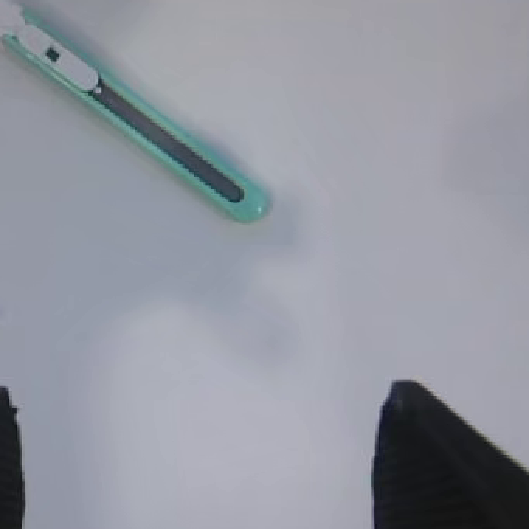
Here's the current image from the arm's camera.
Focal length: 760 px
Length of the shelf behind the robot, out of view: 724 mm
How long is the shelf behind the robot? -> 724 mm
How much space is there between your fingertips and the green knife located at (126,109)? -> approximately 18.2 cm
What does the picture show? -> A teal utility knife with a white slider lies on a pale surface, with dark gripper fingers at the lower edges.
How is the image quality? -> Slightly blurry, with soft shadows
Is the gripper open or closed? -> The gripper is open.
